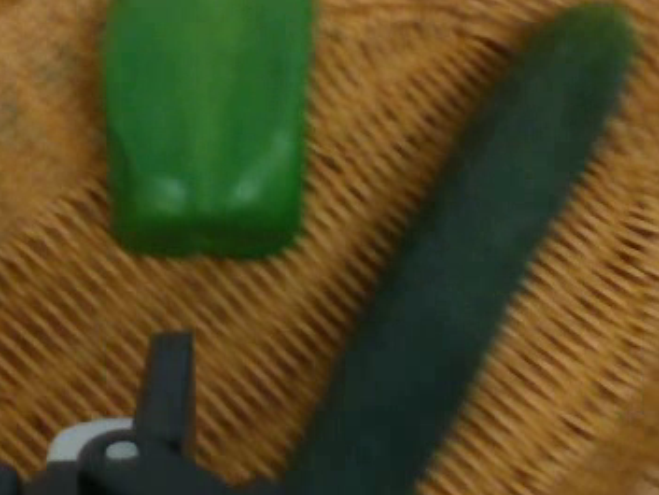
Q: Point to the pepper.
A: (210, 111)
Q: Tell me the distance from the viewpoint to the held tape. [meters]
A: Held tape not visible
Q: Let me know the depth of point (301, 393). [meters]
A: Around 0.338 m
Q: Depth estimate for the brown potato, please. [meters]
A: No brown potato in this image
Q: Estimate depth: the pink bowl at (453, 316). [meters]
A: Not visible
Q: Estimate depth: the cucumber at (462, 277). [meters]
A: Around 0.311 m
